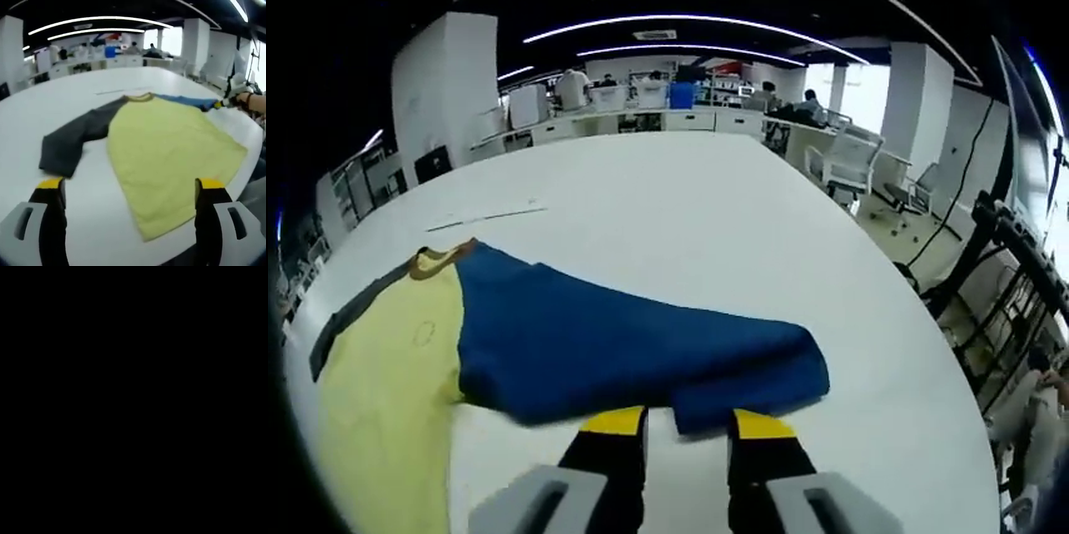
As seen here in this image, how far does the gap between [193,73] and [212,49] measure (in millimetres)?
1435

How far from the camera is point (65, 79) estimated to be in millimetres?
803

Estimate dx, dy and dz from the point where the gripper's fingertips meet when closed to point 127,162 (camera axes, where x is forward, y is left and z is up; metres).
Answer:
(0.103, 0.004, -0.011)

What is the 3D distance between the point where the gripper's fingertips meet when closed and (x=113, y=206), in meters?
0.082

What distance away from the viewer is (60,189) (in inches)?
2.95

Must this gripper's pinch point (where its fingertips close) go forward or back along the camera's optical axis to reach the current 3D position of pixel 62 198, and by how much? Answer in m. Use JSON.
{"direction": "back", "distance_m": 0.052}

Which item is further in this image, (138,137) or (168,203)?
(138,137)

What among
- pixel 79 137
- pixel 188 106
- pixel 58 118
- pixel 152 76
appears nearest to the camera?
pixel 79 137

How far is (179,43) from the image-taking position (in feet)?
11.300

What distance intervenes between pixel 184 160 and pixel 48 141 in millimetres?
333

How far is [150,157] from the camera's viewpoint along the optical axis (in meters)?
0.237

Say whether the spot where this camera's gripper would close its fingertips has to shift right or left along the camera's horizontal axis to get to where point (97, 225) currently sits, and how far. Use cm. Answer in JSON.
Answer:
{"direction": "left", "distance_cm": 4.5}

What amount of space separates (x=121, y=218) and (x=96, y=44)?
628.1 centimetres

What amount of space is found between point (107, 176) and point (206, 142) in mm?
260

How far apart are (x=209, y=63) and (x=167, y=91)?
4338 millimetres

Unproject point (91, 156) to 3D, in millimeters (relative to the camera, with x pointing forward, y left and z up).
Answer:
(239, 89, -50)

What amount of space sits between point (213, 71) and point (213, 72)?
0.052 m

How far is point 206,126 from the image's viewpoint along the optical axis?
0.324 meters

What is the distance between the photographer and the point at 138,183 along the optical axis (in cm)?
19.5

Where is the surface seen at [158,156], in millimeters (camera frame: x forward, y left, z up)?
(240, -54, -49)

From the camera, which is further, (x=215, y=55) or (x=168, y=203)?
(x=215, y=55)

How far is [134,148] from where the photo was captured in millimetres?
255

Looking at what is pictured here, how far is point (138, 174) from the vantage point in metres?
0.208

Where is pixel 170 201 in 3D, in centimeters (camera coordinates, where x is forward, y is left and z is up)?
(16.5, -6.3, -11.5)

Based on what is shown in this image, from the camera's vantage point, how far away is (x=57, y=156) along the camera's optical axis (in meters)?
0.218

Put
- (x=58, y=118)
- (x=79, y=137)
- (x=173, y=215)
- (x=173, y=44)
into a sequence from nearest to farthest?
1. (x=173, y=215)
2. (x=79, y=137)
3. (x=58, y=118)
4. (x=173, y=44)

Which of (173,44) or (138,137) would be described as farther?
(173,44)
